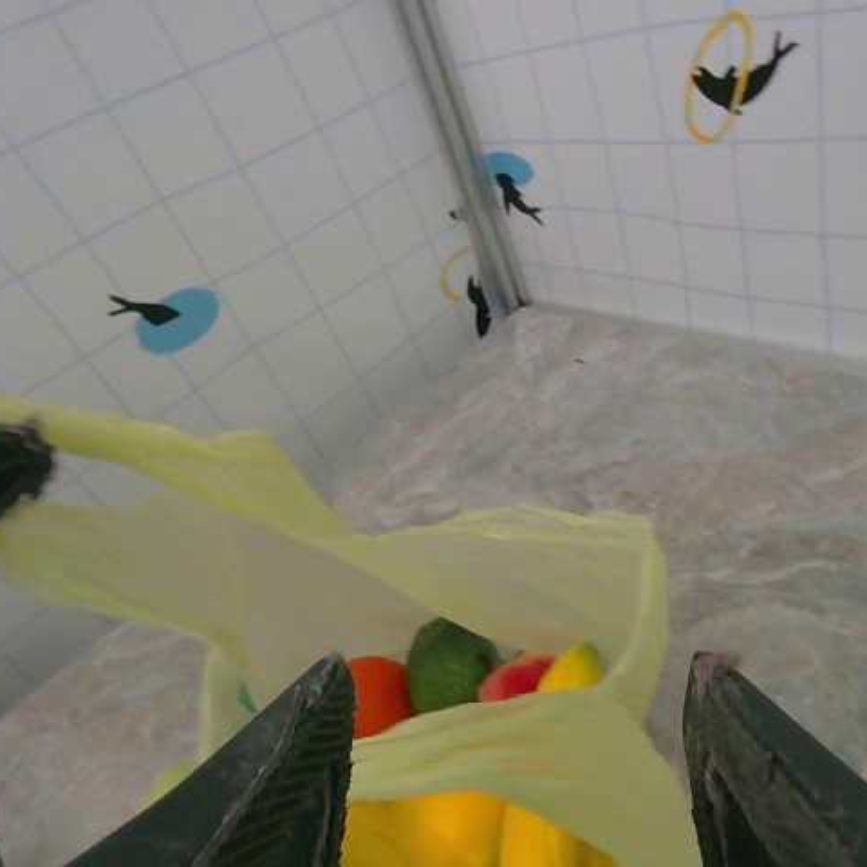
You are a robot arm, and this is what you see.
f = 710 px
**Question:** Of the orange fruit @ x=382, y=678 and the orange-red fruit @ x=519, y=678, how many sit further left in the photo than the orange-red fruit @ x=519, y=678: none or one?
**Answer:** one

**Question:** Suppose the picture is spun 180°: on which side of the orange fruit @ x=382, y=678 does the orange-red fruit @ x=519, y=678 land, right or left?
**Answer:** left

**Question:** Using screen coordinates where y increases downward, is the dy needed to move a cursor from the yellow lemon-like fruit @ x=447, y=829 to the orange-red fruit @ x=519, y=678 positive or negative?
**Answer:** negative

